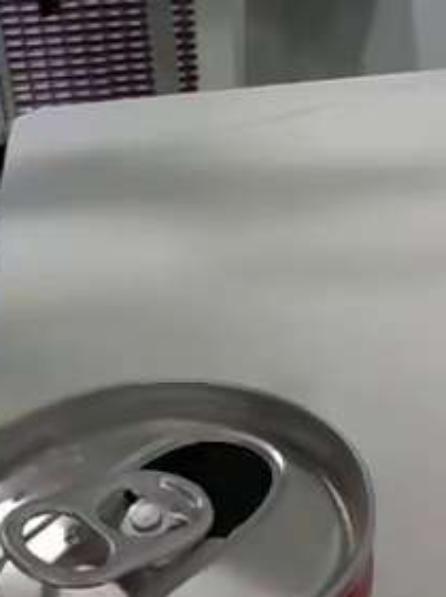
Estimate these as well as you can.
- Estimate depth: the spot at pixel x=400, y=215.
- 461 mm
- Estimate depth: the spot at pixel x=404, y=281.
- 386 mm
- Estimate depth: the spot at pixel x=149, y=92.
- 3572 mm
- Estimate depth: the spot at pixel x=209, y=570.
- 85 mm
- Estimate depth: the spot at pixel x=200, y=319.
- 362 mm
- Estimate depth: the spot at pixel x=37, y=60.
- 3423 mm
